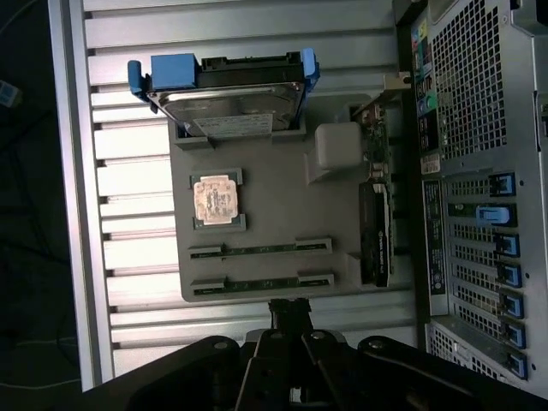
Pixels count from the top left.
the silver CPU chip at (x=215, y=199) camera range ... 13.5 in.
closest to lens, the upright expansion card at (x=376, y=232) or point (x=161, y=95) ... Point (x=161, y=95).
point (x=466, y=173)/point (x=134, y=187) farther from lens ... Point (x=134, y=187).
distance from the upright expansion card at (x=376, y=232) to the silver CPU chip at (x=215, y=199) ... 6.3 in.
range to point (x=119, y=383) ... 3.2 in.
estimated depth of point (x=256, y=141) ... 13.9 in.
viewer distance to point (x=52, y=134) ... 45.2 in.
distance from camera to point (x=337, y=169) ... 8.9 in.
